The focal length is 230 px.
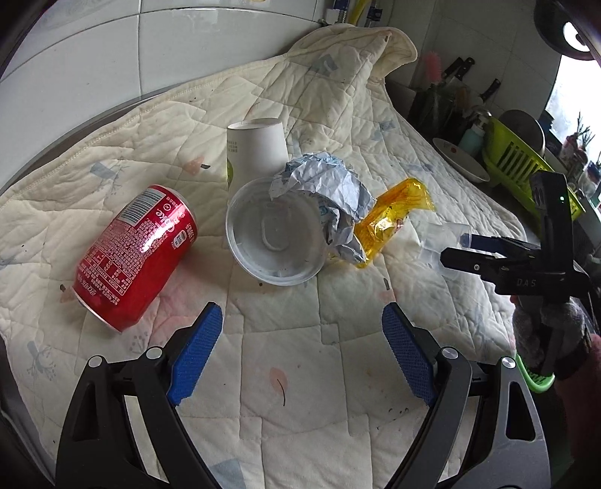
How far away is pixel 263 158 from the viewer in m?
0.189

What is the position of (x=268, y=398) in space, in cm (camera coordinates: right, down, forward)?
(-2.3, 10.8, 13.4)

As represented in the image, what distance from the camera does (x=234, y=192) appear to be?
21.3 centimetres

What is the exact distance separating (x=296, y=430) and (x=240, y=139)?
229mm

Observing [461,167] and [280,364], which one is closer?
[280,364]

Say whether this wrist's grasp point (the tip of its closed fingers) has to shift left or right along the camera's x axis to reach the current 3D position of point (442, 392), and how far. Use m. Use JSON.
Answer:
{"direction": "right", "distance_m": 0.043}

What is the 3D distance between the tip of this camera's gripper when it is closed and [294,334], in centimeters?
5.2

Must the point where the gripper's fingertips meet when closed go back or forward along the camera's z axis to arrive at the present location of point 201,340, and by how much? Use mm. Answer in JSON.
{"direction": "back", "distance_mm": 44}

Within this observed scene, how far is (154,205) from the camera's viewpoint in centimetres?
14.2

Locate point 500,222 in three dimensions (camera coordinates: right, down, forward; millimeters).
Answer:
(397, -42, 338)

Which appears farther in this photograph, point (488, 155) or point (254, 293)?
point (488, 155)

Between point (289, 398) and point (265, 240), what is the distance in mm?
128

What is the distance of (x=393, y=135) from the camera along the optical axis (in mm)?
406

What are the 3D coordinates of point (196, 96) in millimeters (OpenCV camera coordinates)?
(-123, -170, 210)

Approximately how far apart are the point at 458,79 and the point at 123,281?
100.8cm

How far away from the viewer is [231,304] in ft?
0.571

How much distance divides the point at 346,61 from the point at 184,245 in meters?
0.352

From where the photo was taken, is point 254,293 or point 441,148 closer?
point 254,293

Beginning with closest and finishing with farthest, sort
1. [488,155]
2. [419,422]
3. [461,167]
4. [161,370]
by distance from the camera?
[161,370], [419,422], [461,167], [488,155]

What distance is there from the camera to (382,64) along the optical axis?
0.314 metres

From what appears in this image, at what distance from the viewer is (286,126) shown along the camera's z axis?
31.1cm

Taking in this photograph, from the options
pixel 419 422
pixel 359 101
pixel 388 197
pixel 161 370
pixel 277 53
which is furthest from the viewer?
pixel 359 101

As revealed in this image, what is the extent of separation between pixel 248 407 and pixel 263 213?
0.516 feet

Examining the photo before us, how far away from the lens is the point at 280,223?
0.682ft

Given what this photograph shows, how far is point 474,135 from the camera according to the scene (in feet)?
1.617

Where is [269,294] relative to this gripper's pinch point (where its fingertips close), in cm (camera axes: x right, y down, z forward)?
(-2.7, 0.7, 5.5)

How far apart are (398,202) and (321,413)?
195 mm
